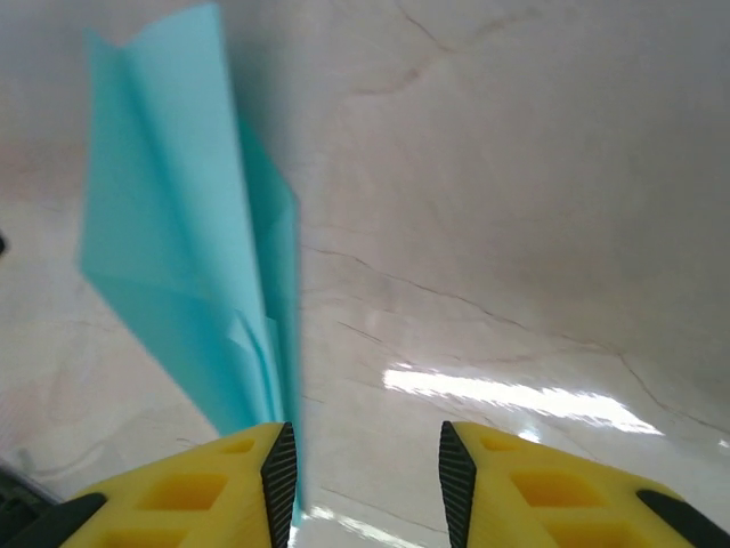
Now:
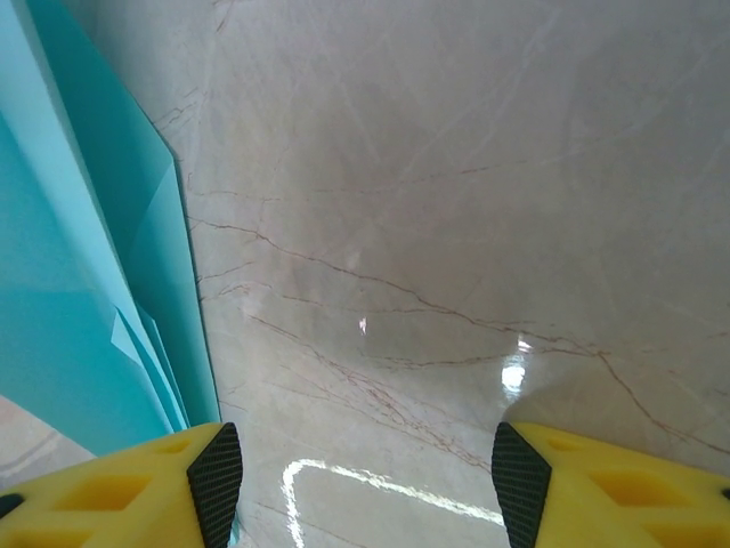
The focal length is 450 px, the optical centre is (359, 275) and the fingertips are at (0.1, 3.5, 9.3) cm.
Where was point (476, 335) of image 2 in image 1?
[528, 339]
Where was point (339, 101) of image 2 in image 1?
[433, 166]
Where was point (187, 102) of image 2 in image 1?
[311, 159]
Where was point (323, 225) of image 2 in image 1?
[411, 253]
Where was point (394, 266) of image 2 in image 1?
[465, 285]
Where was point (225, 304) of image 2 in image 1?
[319, 313]
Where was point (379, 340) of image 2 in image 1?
[448, 343]
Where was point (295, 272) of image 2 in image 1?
[384, 288]
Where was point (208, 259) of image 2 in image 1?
[310, 277]
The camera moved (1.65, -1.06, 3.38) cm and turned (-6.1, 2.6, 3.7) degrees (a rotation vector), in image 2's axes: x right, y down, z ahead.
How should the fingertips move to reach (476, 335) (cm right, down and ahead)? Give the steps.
In image 1: (528, 339)
Lens distortion: small
With the camera's turn undone = (528, 339) rotated by (6.1, -2.6, -3.7) degrees = (506, 280)
Shift in y = 280 − 335 = -55 px
Pixels from centre = 280 − 275 = 5 px
Depth = (focal length × move down − pixels from centre × move ahead) / shift = (450 × (-1.06) − 5 × 3.38) / (-55) = (-477 − 16.9) / (-55) = -493.9 / (-55) = 9.0 cm
Right of the camera = (x − centre x) × depth / focal length = (476 − 359) × 9.0 / 450 = 2.3 cm
Down from the camera = (y − centre y) × depth / focal length = (335 − 275) × 9.0 / 450 = 1.2 cm
From the fingertips = (right, down, depth) − fingertips = (2.3, 1.2, 9.0) − (0.1, 3.5, 9.3) = (2.2, -2.3, -0.3) cm
Would the fingertips close on that exact spot? no
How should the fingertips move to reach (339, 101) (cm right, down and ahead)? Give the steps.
In image 1: (433, 166)
Lens distortion: small
With the camera's turn undone = (433, 166) rotated by (6.1, -2.6, -3.7) degrees = (405, 111)
Shift in x = 405 − 339 = 66 px
Pixels from centre = 405 − 359 = 46 px
Depth = (focal length × move right − pixels from centre × move ahead) / shift = (450 × 1.65 − 46 × 3.38) / 66 = (742.5 − 155.48) / 66 = 587.02 / 66 = 8.9 cm
Right of the camera = (x − centre x) × depth / focal length = (339 − 359) × 8.9 / 450 = -0.4 cm
Down from the camera = (y − centre y) × depth / focal length = (101 − 275) × 8.9 / 450 = -3.4 cm
From the fingertips = (right, down, depth) − fingertips = (-0.4, -3.4, 8.9) − (0.1, 3.5, 9.3) = (-0.5, -6.9, -0.4) cm
Would the fingertips close on that exact spot? no
